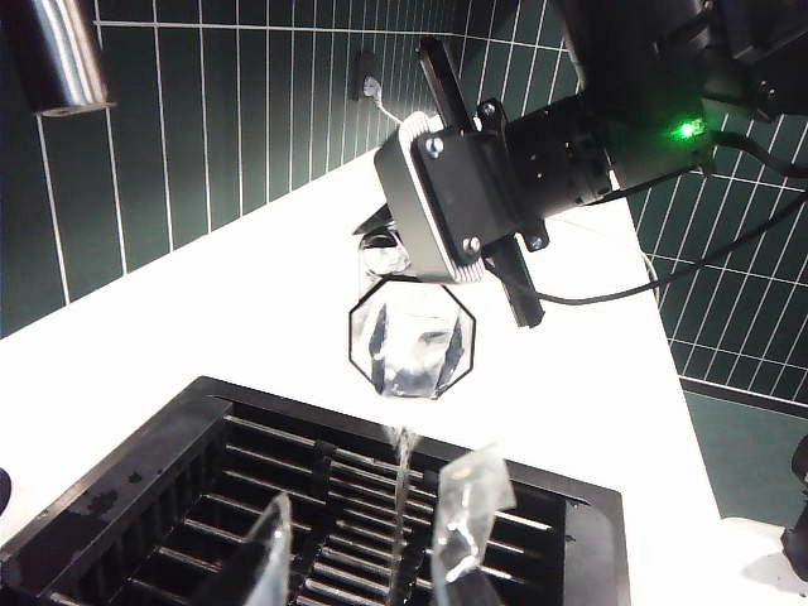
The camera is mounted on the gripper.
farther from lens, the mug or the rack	the rack
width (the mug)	7 cm
